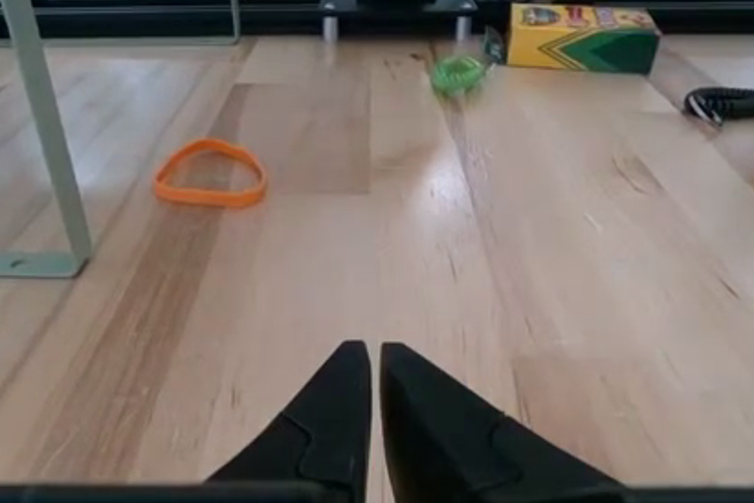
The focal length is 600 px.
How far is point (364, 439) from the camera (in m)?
0.072
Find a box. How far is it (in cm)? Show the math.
Position in the image: (580, 37)
Edge pixels: (508, 33), (657, 43)
Apparent span = sqrt((657 - 508)^2 + (43 - 33)^2) = 149 px
Real span ≈ 9.6 cm
Depth = focal length * real span / apparent span = 600 * 9.6 / 149 = 38.7 cm
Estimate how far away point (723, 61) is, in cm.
42.1
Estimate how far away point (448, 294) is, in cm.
22.0
